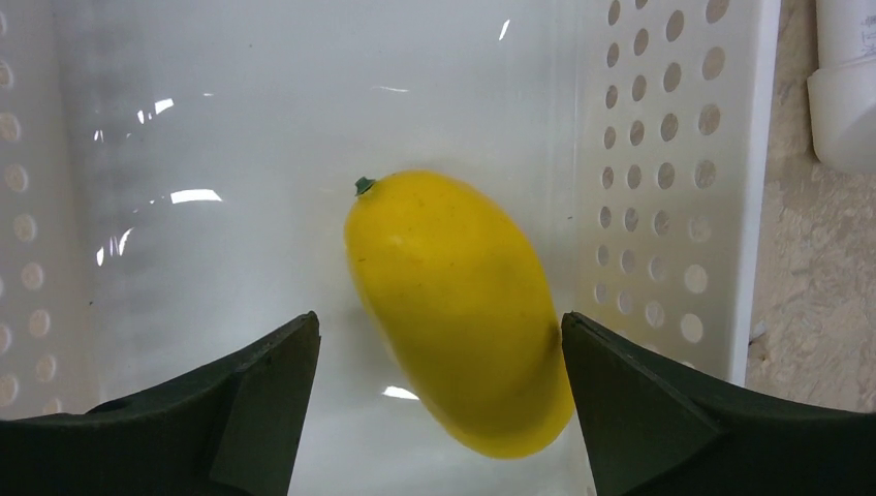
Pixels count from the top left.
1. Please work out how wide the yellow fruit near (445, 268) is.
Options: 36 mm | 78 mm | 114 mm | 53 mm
53 mm
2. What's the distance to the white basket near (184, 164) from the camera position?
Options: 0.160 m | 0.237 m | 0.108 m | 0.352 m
0.160 m
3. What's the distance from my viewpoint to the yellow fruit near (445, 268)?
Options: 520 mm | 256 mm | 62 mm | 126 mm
126 mm
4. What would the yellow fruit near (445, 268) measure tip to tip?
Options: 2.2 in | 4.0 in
4.0 in
